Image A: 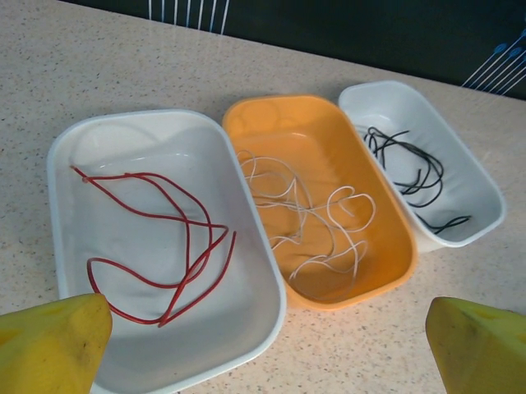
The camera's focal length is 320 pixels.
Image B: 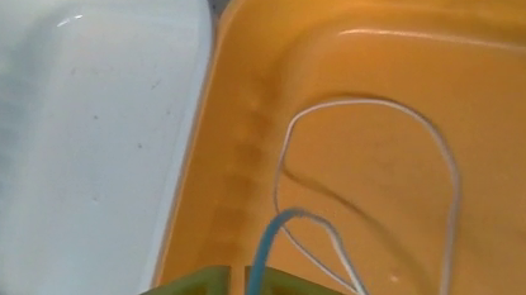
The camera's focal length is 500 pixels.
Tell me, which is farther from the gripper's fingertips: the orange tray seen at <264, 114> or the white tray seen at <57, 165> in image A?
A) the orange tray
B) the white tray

A)

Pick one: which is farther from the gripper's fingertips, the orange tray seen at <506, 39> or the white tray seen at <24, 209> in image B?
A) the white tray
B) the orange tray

A)

